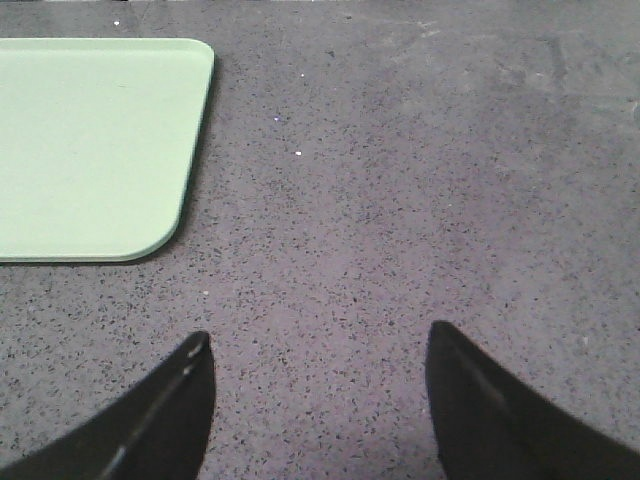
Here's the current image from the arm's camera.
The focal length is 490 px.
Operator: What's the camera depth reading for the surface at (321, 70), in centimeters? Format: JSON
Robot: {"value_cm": 47.5}
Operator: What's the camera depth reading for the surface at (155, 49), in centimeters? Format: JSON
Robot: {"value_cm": 48.6}
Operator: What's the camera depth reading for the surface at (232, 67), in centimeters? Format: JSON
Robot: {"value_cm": 47.8}
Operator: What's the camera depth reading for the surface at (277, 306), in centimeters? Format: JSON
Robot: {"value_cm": 30.7}
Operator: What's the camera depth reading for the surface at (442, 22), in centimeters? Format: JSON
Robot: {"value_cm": 53.3}
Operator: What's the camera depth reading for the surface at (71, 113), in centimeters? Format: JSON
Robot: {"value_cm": 42.3}
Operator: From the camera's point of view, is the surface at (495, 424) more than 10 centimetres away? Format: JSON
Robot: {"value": false}
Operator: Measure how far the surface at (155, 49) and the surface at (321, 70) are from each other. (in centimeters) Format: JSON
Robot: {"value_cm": 16.5}
